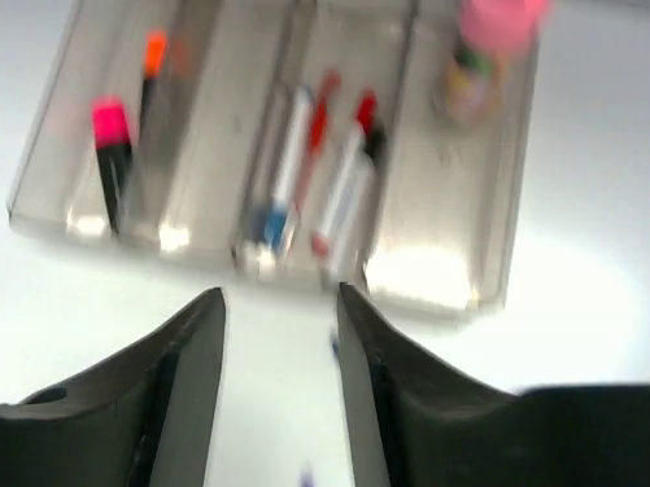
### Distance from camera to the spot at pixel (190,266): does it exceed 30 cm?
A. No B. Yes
B

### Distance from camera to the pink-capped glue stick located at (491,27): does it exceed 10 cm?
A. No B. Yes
B

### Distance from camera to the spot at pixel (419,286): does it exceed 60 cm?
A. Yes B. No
B

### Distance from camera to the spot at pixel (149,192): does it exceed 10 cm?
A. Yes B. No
A

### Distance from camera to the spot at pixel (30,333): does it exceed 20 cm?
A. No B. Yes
B

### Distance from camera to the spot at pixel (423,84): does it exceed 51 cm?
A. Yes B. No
B

